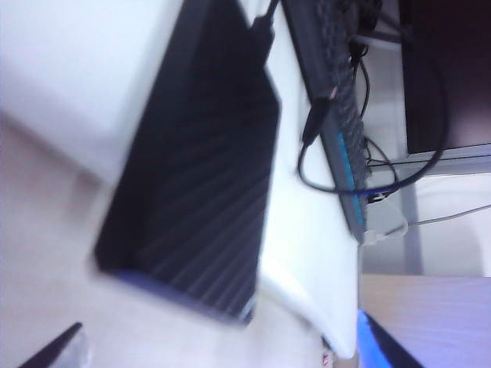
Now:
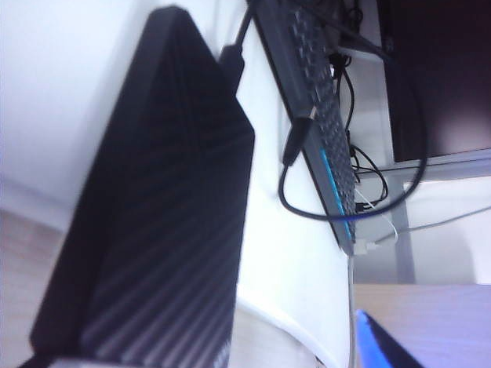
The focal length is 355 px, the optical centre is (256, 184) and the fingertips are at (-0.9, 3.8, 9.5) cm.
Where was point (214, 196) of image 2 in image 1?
[245, 155]
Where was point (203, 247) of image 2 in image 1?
[234, 201]
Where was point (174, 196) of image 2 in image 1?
[213, 148]
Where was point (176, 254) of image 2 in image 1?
[213, 202]
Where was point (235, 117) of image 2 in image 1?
[265, 85]
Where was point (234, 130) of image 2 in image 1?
[264, 98]
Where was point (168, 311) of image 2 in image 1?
[206, 251]
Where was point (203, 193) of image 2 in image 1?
[236, 150]
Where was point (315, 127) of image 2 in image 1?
[334, 109]
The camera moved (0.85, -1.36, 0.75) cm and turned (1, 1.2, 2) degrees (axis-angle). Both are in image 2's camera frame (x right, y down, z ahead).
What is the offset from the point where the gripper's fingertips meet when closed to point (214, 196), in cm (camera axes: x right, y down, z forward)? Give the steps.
Same point in image 1: (245, 155)
Lens distortion: small
Without the rotation = (245, 155) rotated by (-1, -1.2, -2) degrees = (237, 162)
Parallax in y = 162 − 196 = -34 px
Pixels from centre = 162 − 184 = -22 px
Depth = (focal length × move down − pixels from centre × move ahead) / parallax = (355 × (-1.36) − (-22) × 0.75) / (-34) = (-482.8 − (-16.5)) / (-34) = -466.3 / (-34) = 13.7 cm
Right of the camera = (x − centre x) × depth / focal length = (214 − 256) × 13.7 / 355 = -1.6 cm
Down from the camera = (y − centre y) × depth / focal length = (196 − 184) × 13.7 / 355 = 0.5 cm
Offset = (right, down, depth) − fingertips = (-1.6, 0.5, 13.7) − (-0.9, 3.8, 9.5) = (-0.7, -3.3, 4.2) cm
If I closed now, would that point be between the fingertips? no
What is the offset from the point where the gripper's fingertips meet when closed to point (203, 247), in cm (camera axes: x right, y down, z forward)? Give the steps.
Same point in image 1: (234, 201)
Lens distortion: small
Without the rotation = (234, 201) rotated by (-1, -1.2, -2) degrees = (227, 208)
Parallax in y = 208 − 247 = -39 px
Pixels from centre = 208 − 184 = 24 px
Depth = (focal length × move down − pixels from centre × move ahead) / parallax = (355 × (-1.36) − 24 × 0.75) / (-39) = (-482.8 − 18) / (-39) = -500.8 / (-39) = 12.8 cm
Right of the camera = (x − centre x) × depth / focal length = (203 − 256) × 12.8 / 355 = -1.9 cm
Down from the camera = (y − centre y) × depth / focal length = (247 − 184) × 12.8 / 355 = 2.3 cm
Offset = (right, down, depth) − fingertips = (-1.9, 2.3, 12.8) − (-0.9, 3.8, 9.5) = (-1.0, -1.5, 3.3) cm
If I closed now, would that point be between the fingertips? no
